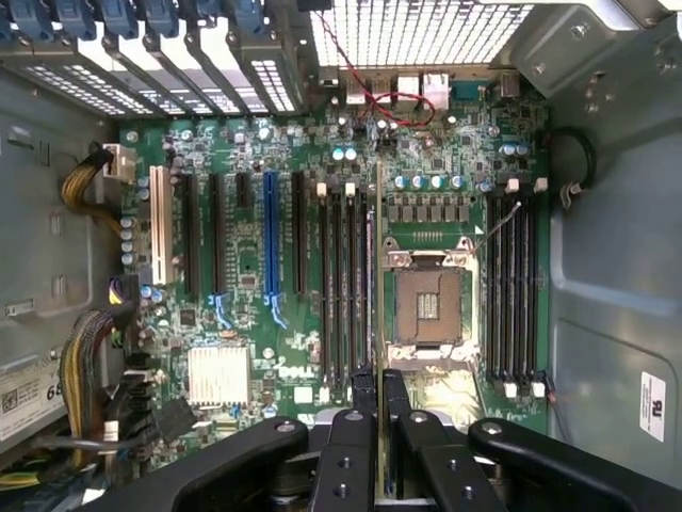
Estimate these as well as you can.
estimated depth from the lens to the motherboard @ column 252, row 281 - 0.318 m
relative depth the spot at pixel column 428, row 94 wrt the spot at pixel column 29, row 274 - 0.045 m
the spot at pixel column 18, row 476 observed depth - 0.258 m
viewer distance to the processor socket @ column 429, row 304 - 0.314 m
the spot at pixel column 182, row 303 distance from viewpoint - 0.320 m
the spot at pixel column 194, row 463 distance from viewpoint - 0.085 m
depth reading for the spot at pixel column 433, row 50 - 0.251 m
